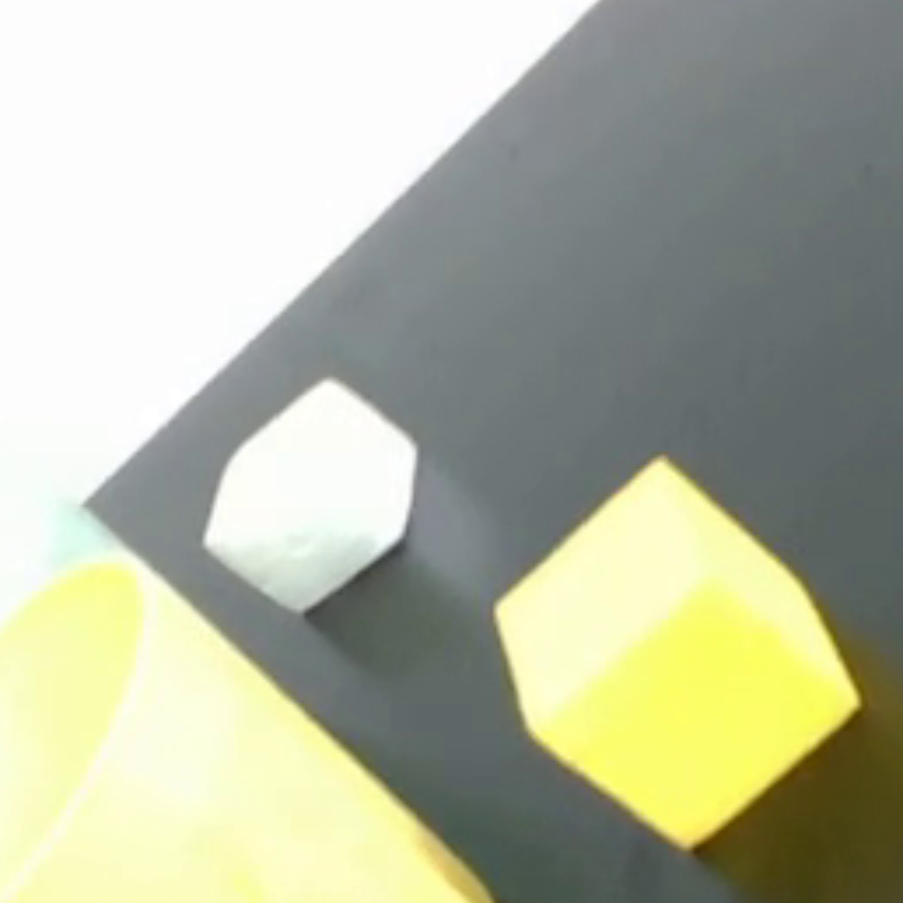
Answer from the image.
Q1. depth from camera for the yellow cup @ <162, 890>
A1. 28.8 cm.

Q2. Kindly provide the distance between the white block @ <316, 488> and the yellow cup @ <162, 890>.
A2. 18.3 cm.

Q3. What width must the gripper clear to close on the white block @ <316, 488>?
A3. 4.8 cm.

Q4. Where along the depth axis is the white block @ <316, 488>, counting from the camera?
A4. 45.6 cm.

